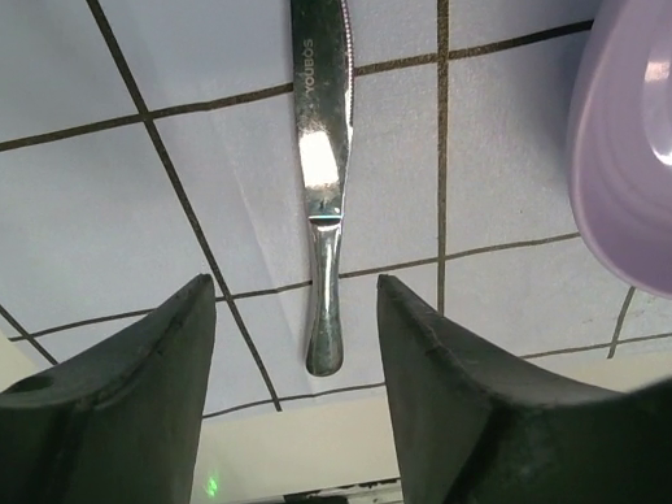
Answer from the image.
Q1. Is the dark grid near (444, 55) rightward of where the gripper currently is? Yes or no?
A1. Yes

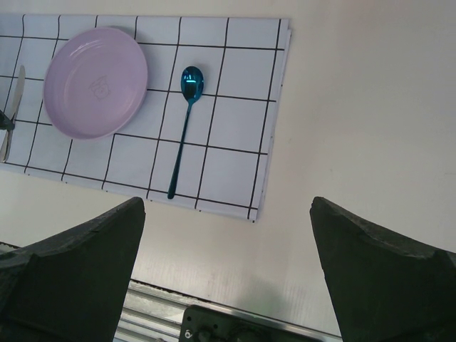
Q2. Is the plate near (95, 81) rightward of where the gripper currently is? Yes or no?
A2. No

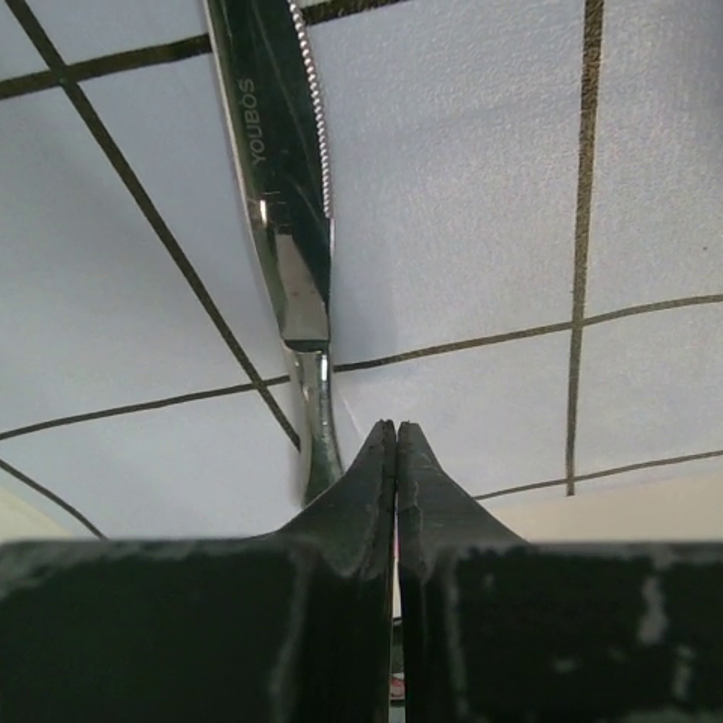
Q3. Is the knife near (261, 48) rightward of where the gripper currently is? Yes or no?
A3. No

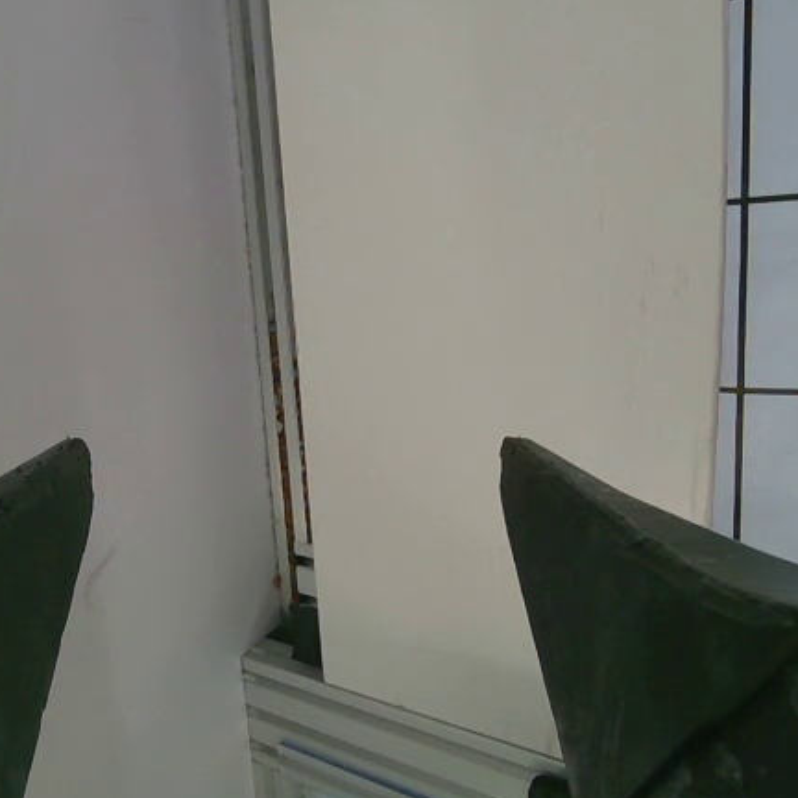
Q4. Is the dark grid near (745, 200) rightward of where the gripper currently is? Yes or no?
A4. Yes

